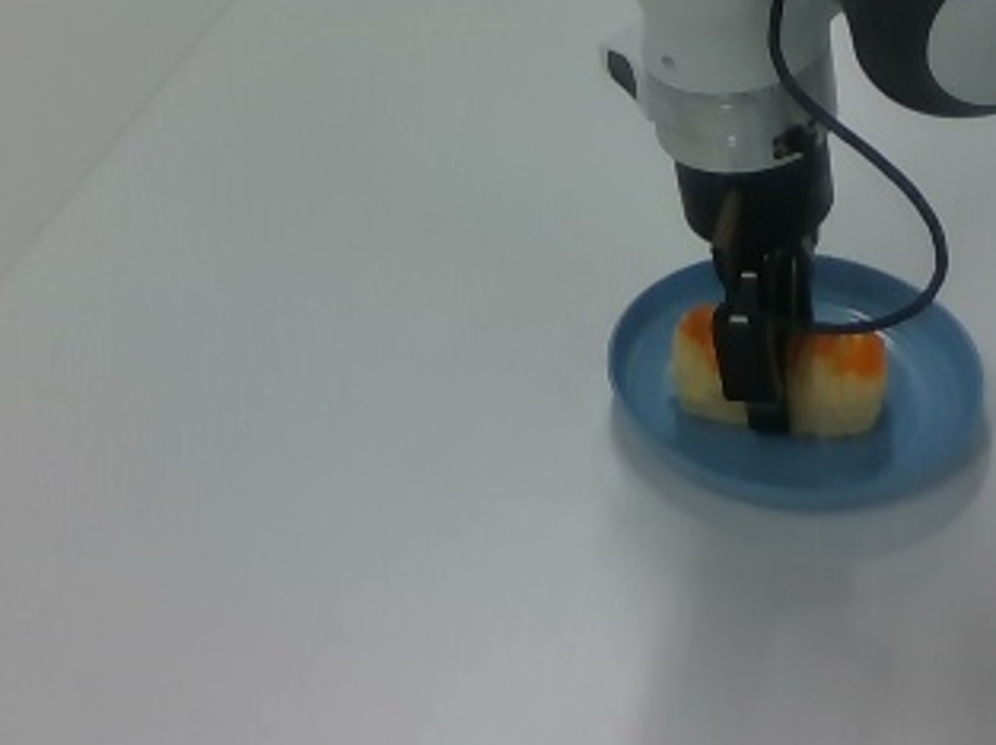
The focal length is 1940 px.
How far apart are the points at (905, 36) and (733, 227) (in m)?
0.183
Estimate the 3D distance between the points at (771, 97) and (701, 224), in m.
0.094
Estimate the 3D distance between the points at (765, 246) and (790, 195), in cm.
3.0
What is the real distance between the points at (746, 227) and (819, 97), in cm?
7.6
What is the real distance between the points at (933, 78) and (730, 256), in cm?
19.3
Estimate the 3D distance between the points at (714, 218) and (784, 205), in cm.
3.4
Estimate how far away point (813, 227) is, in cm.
93.7
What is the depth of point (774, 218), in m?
0.924
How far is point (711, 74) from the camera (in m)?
0.870
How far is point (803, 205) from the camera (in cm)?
92.6
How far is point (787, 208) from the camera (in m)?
0.922
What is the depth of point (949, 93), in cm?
77.9
